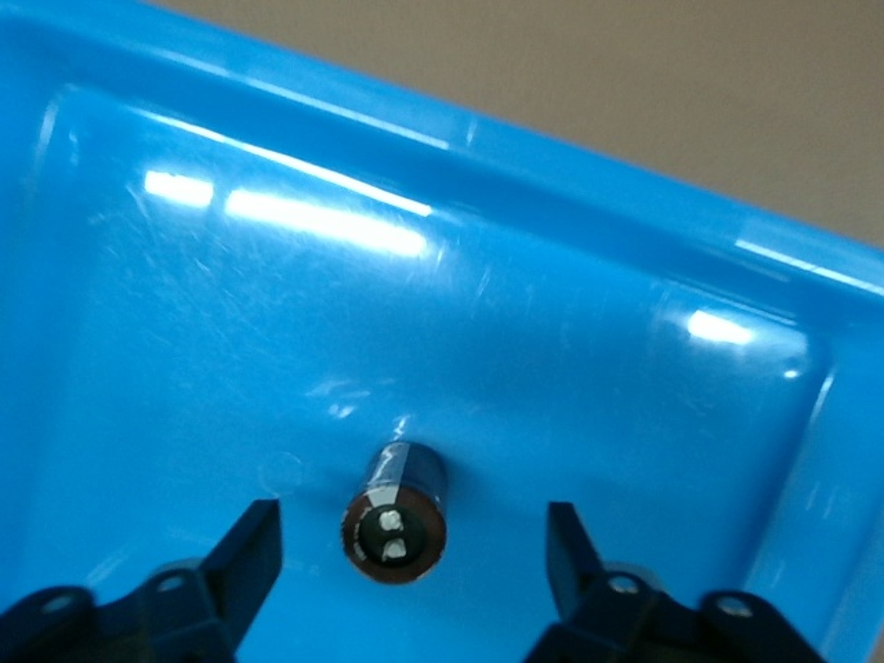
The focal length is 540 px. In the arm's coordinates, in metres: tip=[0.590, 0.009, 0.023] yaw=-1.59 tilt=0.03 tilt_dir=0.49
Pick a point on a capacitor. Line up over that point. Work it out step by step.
Capacitor: at (397, 514)
Where the gripper would land: (412, 539)
Error right in the image ≈ -0.003 m
Error up in the image ≈ 0.014 m
Image right, in the arm's axes = (cos(yaw), sin(yaw)) = (cos(-1.59), sin(-1.59)) = (-0.019, -1.000)
Image up, in the arm's axes = (-sin(yaw), cos(yaw)) = (1.000, -0.019)
Move = error right × image right + error up × image up = -0.003 × (-0.019, -1.000) + 0.014 × (1.000, -0.019) = (0.014, 0.003) m
New position = tip + move = (0.590, 0.009) + (0.014, 0.003) = (0.604, 0.012) m
Distance to move = √(0.014² + 0.003²) = 0.014 m
Lined up to begin with (within 0.02 m)? 0.014 < 0.02, so yes
